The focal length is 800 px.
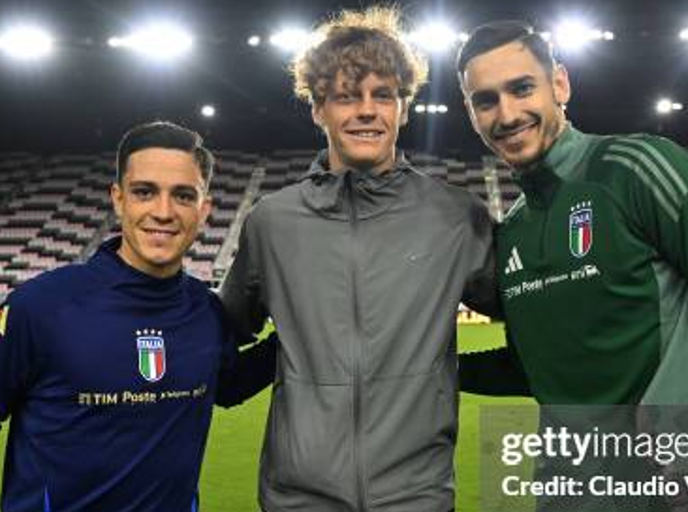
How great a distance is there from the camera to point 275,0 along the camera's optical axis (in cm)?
2132

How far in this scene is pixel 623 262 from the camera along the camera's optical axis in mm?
2019

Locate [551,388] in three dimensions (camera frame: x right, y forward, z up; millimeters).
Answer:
(564, 2121, -359)

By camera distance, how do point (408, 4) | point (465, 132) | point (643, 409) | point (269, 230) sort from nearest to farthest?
point (643, 409) → point (269, 230) → point (408, 4) → point (465, 132)

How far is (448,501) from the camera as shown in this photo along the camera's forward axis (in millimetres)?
2158

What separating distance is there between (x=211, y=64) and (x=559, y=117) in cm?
2816

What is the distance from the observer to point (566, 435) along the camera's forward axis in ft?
6.76

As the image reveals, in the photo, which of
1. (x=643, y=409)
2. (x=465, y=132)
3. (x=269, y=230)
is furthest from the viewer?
(x=465, y=132)

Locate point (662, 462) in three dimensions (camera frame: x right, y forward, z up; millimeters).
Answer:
(783, 1898, -505)

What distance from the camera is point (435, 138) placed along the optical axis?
123 feet

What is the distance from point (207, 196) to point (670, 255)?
4.40ft

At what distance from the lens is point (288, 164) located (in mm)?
38918

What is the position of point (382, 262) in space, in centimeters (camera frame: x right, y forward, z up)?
(11, 219, -2)

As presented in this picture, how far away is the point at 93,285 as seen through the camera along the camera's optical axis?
215cm

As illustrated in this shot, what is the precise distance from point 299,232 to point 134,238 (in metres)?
0.45

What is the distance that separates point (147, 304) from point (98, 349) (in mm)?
187

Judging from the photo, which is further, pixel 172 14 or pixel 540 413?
pixel 172 14

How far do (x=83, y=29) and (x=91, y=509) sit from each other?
988 inches

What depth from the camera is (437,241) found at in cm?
225

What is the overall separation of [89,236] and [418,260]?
32.9 metres

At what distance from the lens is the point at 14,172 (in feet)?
127

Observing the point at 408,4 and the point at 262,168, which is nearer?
the point at 408,4

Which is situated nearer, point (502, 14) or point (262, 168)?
point (502, 14)
